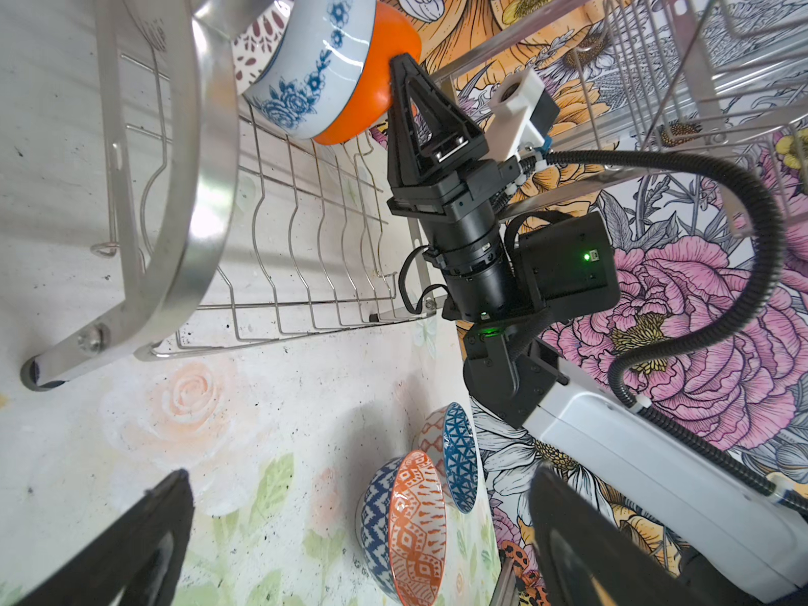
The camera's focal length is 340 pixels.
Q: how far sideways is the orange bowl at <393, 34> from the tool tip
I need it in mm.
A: right by 25
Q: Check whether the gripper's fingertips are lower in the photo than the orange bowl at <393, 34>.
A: yes
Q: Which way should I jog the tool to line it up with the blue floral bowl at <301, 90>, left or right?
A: left
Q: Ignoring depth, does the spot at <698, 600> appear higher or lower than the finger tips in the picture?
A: lower
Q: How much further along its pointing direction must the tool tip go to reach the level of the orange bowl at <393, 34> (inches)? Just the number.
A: 8.7
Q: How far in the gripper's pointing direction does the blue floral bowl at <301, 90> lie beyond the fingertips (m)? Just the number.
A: 0.173
